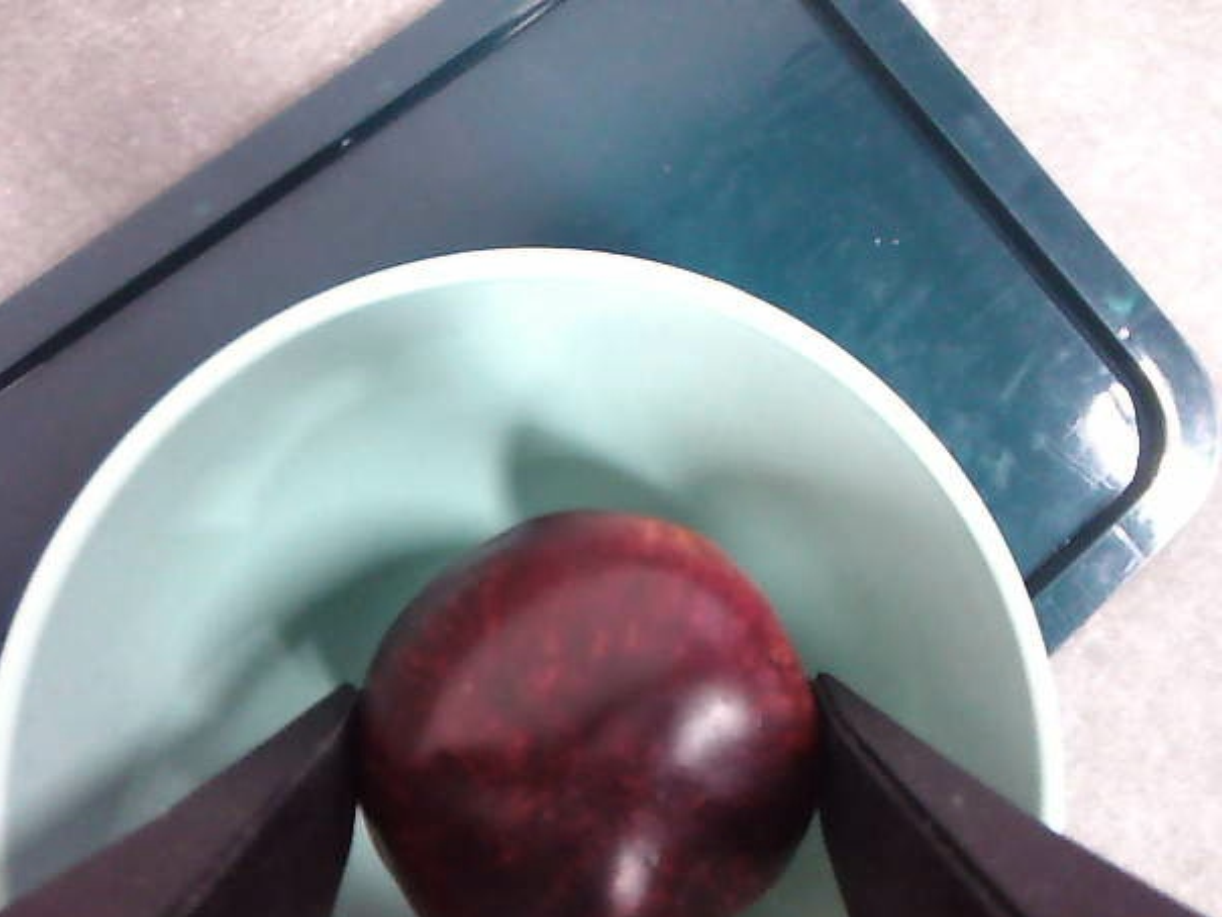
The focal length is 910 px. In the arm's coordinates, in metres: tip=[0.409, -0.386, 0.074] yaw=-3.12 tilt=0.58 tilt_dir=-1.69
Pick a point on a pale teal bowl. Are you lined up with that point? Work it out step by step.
Pale teal bowl: pixel (536, 265)
Going straight down, the gripper lands at: (598, 706)
Error right in the picture ≈ -0.010 m
Error up in the picture ≈ 0.053 m
Picture right, in the arm's axes = (cos(yaw), sin(yaw)) = (cos(-3.12), sin(-3.12)) = (-1.000, -0.022)
Picture up, in the arm's axes = (-sin(yaw), cos(yaw)) = (0.022, -1.000)
Move = error right × picture right + error up × picture up = -0.010 × (-1.000, -0.022) + 0.053 × (0.022, -1.000) = (0.011, -0.053) m
Goal = tip + move = (0.409, -0.386) + (0.011, -0.053) = (0.420, -0.439) m
Length of the move = √(0.011² + (-0.053)²) = 0.054 m
Lined up (within 0.02 m)? 0.054 ≥ 0.02, so no
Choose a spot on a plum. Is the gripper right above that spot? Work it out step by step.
Plum: pixel (586, 788)
Going straight down, the gripper lands at: (598, 706)
Error right in the picture ≈ -0.004 m
Error up in the picture ≈ -0.007 m
Picture right, in the arm's axes = (cos(yaw), sin(yaw)) = (cos(-3.12), sin(-3.12)) = (-1.000, -0.022)
Picture up, in the arm's axes = (-sin(yaw), cos(yaw)) = (0.022, -1.000)
Move = error right × picture right + error up × picture up = -0.004 × (-1.000, -0.022) + (-0.007) × (0.022, -1.000) = (0.004, 0.007) m
Goal = tip + move = (0.409, -0.386) + (0.004, 0.007) = (0.413, -0.379) m
Length of the move = √(0.004² + 0.007²) = 0.008 m
Lined up (within 0.02 m)? 0.008 < 0.02, so yes
